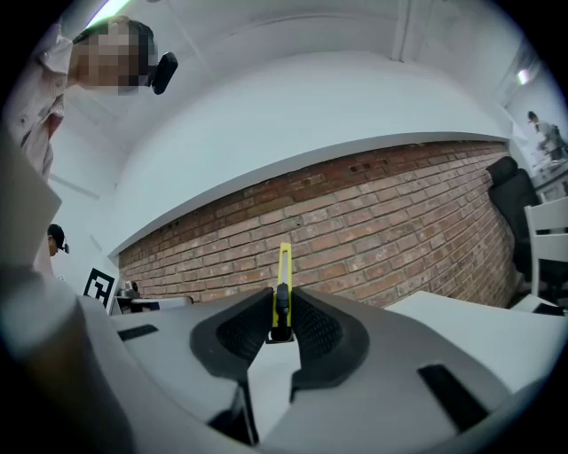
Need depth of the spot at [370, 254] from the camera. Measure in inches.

roughly 18.8 inches

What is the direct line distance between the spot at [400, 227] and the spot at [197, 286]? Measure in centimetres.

roughly 101.4 centimetres

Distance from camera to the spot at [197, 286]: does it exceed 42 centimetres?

yes

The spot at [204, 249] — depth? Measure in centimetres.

roughly 63.6 centimetres

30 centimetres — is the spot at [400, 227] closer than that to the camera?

no

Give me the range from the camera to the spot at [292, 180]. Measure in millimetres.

roughly 629 millimetres

